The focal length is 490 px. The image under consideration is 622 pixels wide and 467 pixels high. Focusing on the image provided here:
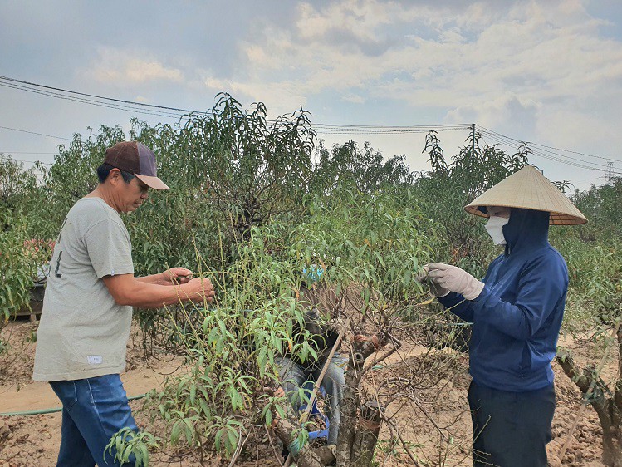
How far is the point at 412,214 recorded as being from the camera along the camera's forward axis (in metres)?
2.56

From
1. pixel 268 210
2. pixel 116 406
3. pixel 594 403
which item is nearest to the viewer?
pixel 116 406

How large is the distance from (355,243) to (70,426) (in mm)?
1523

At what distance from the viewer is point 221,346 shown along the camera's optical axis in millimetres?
1791

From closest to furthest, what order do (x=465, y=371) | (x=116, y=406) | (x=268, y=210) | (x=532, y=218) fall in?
(x=116, y=406) → (x=532, y=218) → (x=268, y=210) → (x=465, y=371)

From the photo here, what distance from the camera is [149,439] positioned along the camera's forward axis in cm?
183

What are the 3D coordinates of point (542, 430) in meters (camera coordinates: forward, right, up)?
(2.29, 1.09, -0.93)

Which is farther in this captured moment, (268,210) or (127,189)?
(268,210)

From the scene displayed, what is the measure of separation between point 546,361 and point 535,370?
7 centimetres

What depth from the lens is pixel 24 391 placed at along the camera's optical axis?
5315 mm

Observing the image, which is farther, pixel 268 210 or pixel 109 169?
pixel 268 210

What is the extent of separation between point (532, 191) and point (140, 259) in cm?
286

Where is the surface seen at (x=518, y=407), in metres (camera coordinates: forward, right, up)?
(2.28, 0.97, -0.82)

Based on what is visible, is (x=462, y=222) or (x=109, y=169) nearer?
(x=109, y=169)

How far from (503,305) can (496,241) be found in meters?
0.47

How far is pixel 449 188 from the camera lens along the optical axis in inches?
207

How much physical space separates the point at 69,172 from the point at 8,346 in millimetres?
4421

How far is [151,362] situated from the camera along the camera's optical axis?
6037mm

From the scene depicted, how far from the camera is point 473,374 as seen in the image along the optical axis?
242cm

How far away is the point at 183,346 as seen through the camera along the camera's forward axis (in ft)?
11.0

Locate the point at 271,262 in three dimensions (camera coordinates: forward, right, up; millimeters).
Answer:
(2262, -181, -137)

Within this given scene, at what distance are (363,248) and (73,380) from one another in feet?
4.28

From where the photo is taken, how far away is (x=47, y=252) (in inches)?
185
